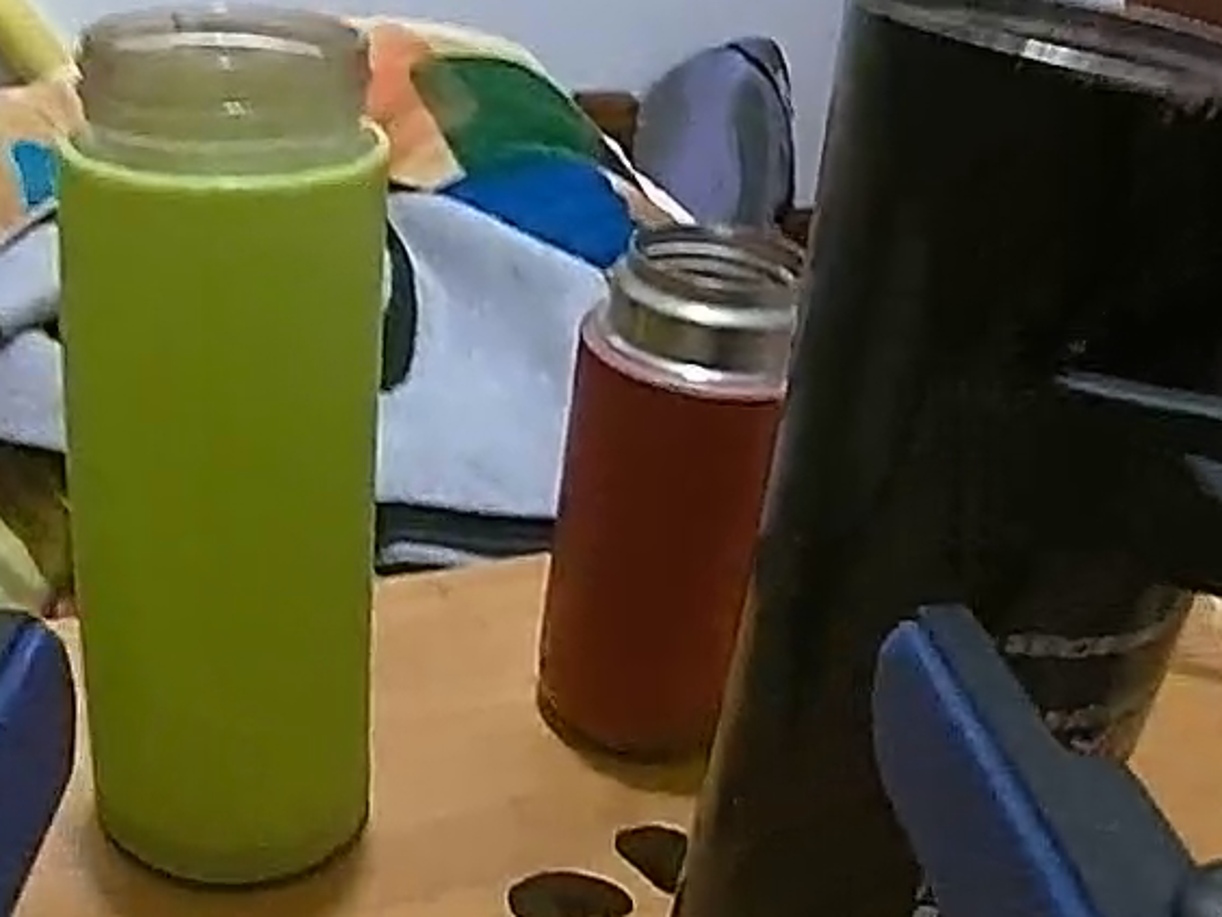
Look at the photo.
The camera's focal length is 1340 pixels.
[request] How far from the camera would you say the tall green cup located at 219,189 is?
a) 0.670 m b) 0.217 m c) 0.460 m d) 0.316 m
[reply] b
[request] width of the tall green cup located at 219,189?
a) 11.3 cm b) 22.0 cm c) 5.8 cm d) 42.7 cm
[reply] c
